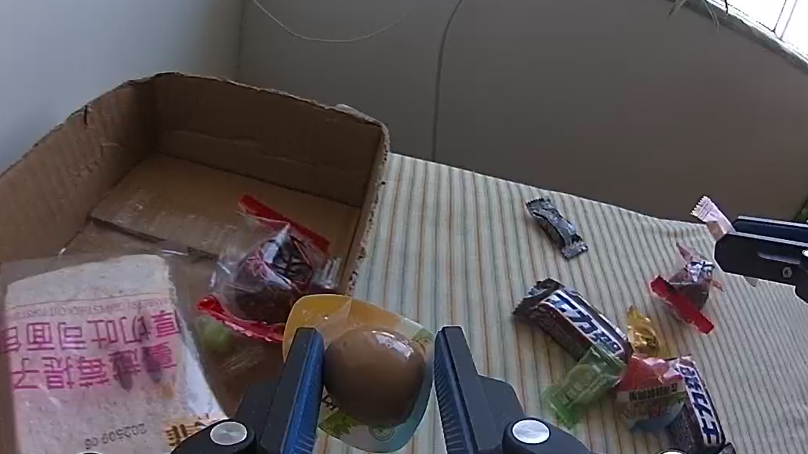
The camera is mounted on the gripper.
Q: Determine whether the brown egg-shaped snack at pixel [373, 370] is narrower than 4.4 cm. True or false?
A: true
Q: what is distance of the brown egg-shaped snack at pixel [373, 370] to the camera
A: 10.8 cm
